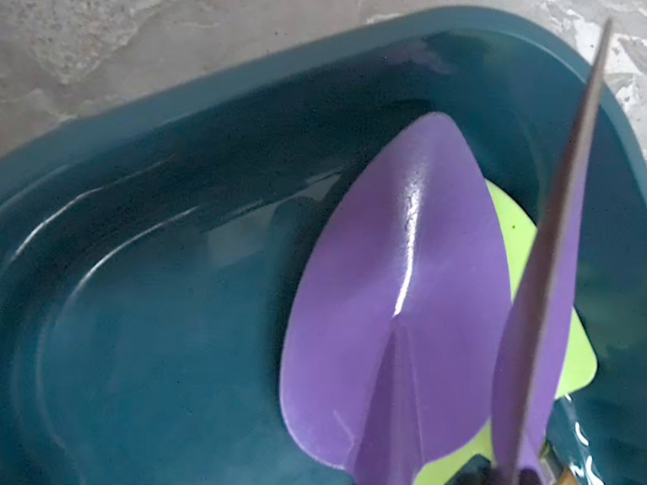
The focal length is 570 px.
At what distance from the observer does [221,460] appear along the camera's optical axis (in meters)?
0.175

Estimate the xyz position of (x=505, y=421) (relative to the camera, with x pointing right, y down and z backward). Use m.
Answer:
(0.031, 0.029, -0.096)

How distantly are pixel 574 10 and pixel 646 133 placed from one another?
0.059 m

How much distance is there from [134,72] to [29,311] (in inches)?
2.41

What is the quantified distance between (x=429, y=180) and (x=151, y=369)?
86 mm

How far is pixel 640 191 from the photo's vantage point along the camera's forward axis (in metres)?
0.134

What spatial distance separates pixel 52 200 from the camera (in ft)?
0.404

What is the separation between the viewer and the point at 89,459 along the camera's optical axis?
0.169m

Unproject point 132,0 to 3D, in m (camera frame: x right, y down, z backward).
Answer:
(-0.050, -0.063, -0.173)

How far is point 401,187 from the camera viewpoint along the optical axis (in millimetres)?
167

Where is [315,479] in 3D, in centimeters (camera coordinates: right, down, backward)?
(0.1, 6.3, -18.0)

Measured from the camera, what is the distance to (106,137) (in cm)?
11.2

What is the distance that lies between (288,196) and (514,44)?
0.263ft

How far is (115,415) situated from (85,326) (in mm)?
22

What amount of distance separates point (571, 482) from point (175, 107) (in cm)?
15.7

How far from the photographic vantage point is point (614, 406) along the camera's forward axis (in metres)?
0.185

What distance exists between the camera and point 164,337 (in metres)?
0.172

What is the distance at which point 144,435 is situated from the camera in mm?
171
